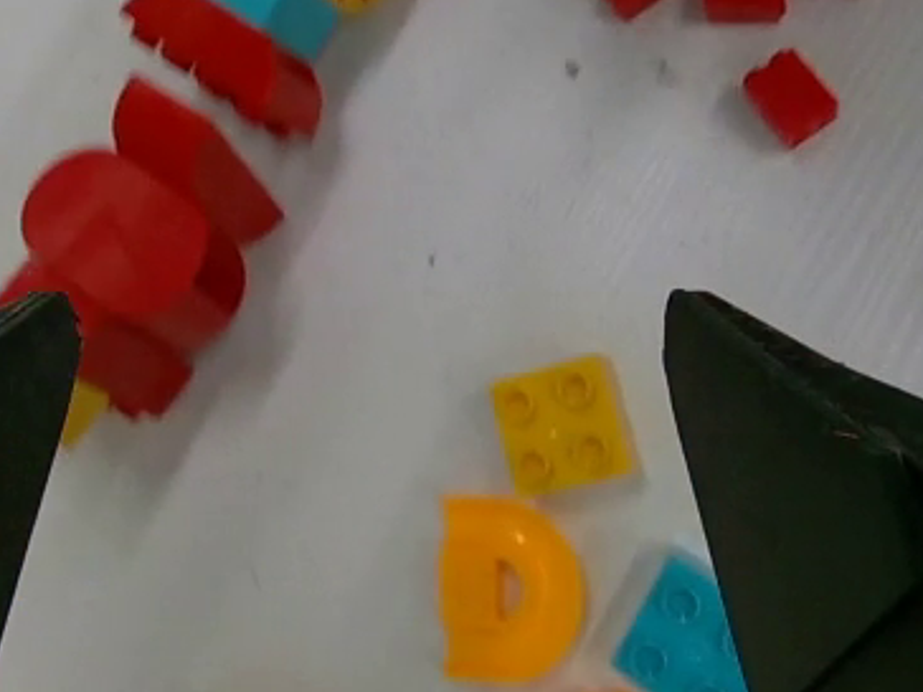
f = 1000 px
Question: If air were blown at the cyan brick at [680, 642] from the photo's middle outward, which way would the cyan brick at [680, 642] be pushed, left or right?
Answer: Right

Question: From which side of the photo should a sideways-moving cover start so that the orange half-round at [508, 586] stays visible longer than the cyan brick at [680, 642], right or left?
Answer: Right

Question: Should a hand pushing the yellow square brick at [566, 424] toward the gripper rest on its right side, camera's view?
Answer: Yes

Question: Starting a slow downward pan at the top of the picture, which would a viewer see before the other: the yellow square brick at [566, 424] or the cyan brick at [680, 642]?
Answer: The yellow square brick

